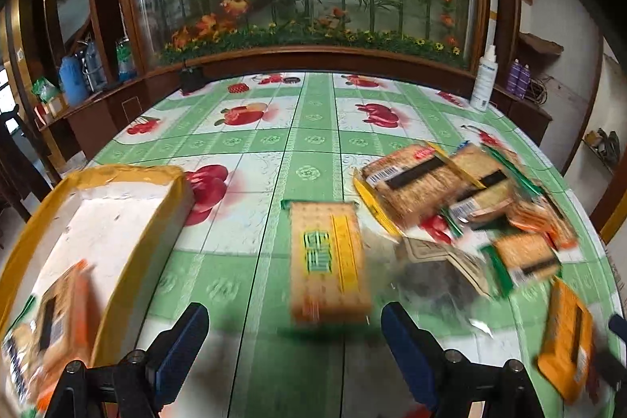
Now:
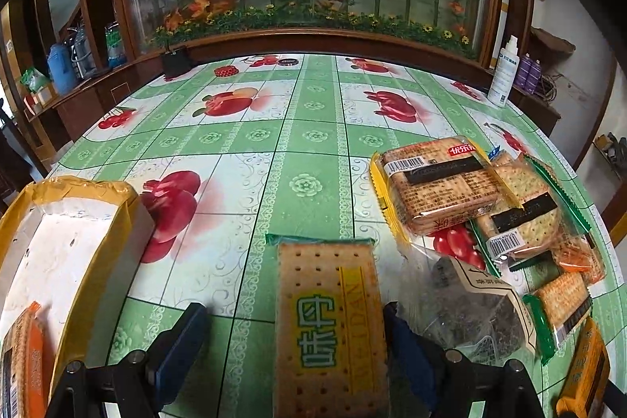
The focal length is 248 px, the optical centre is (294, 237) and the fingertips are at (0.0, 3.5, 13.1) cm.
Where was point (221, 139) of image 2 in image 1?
[241, 142]
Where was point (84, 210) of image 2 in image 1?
[130, 192]
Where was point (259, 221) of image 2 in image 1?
[275, 196]
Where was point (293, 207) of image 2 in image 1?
[299, 186]
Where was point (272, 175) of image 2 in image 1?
[283, 166]
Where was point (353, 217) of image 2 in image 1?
[343, 192]
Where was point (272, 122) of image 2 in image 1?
[281, 130]
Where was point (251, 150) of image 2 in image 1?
[266, 150]
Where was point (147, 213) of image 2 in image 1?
[191, 191]
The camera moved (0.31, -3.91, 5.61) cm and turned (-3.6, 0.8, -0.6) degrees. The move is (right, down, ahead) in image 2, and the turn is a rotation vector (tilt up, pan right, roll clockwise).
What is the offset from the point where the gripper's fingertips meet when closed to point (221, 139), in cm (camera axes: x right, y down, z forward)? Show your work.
Same point in image 1: (241, 142)
Lens distortion: too large to triangulate
Estimated depth ≈ 21.3 cm
Right of the camera ≈ -6.8 cm
Down from the camera ≈ -9.2 cm
From the fingertips = (right, down, depth) - fingertips = (-6.8, -9.2, 21.3) - (0.0, 3.5, 13.1) = (-6.8, -12.7, 8.2) cm
If I closed now, would that point be between the fingertips? no
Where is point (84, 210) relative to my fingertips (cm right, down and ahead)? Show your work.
Same point in image 1: (130, 192)
Lens distortion: too large to triangulate
Estimated depth ≈ 15.2 cm
Right of the camera ≈ -17.6 cm
Down from the camera ≈ -2.3 cm
From the fingertips = (right, down, depth) - fingertips = (-17.6, -2.3, 15.2) - (0.0, 3.5, 13.1) = (-17.6, -5.8, 2.1) cm
If I closed now, would that point be between the fingertips? no
